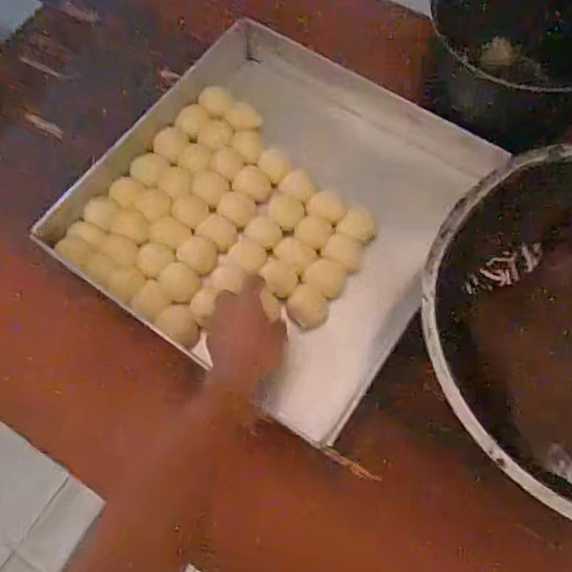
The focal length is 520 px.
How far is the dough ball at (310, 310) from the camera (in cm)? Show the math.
Opposite edges: (291, 293), (323, 322)
True size ≈ 5.1 cm
Size in the image = √((323 − 291)² + (322 − 293)²) = 43 px
Distance = focal length × true size / size in the image = 520 × 5.1 / 43 = 61.7 cm
